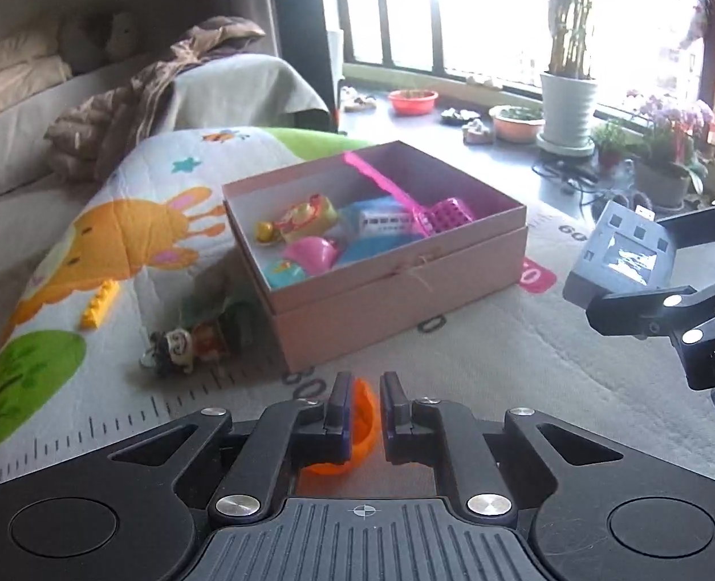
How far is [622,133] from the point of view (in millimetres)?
1583

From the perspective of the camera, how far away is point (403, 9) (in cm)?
294.6

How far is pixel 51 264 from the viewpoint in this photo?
429mm

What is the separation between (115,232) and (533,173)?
1.824m

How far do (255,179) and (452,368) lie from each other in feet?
0.848

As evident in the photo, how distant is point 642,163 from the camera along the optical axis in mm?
1495

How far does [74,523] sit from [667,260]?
0.237 meters

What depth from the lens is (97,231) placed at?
466 millimetres

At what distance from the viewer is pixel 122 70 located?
44.84 inches

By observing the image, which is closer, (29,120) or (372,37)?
(29,120)

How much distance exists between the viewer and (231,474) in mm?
69

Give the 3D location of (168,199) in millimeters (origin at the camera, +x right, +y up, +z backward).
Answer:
(-251, 120, -518)

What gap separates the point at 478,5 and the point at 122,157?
2.670m

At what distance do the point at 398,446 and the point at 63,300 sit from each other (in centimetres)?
41.9

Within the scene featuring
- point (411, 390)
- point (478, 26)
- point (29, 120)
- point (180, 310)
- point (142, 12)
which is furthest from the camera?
point (478, 26)

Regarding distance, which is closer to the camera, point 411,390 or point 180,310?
point 411,390

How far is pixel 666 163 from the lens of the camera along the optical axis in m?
1.365

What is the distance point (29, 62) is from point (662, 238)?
1.667 meters

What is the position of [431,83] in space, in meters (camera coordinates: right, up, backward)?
(0.551, 1.547, -2.895)

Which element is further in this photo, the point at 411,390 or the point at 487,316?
the point at 487,316

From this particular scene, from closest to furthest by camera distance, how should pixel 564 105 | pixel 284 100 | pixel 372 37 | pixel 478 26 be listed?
pixel 284 100 < pixel 564 105 < pixel 478 26 < pixel 372 37

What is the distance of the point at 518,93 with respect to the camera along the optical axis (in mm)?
2381

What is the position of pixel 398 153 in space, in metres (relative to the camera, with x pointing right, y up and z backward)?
(0.044, 0.146, -0.439)
